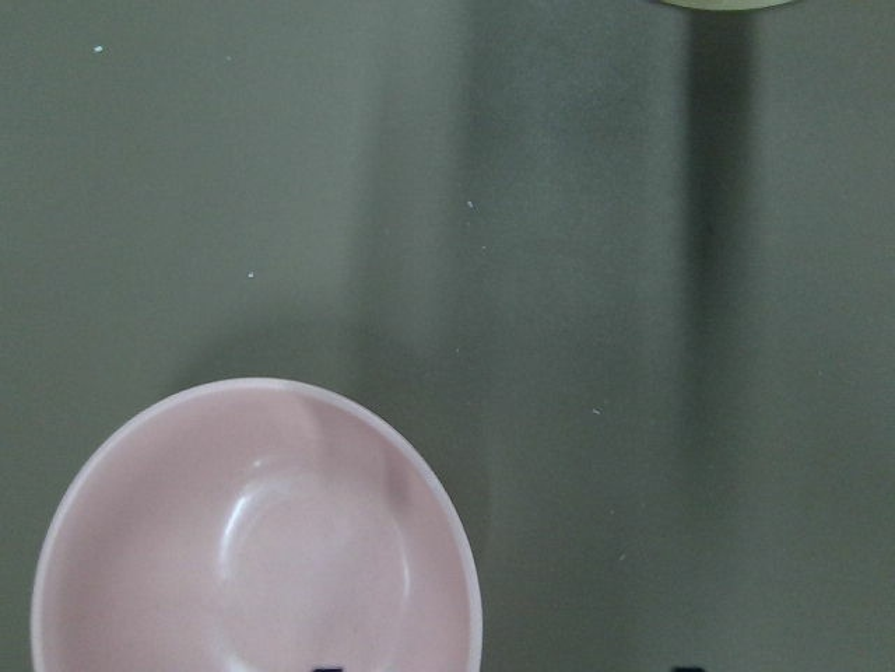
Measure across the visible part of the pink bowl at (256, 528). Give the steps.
Actual span ≈ 12.4 cm
Edges: (51, 525), (460, 525)
Apparent span = 460 − 51 = 409 px
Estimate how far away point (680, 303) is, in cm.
23.5
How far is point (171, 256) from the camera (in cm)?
26.4
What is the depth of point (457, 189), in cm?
25.2
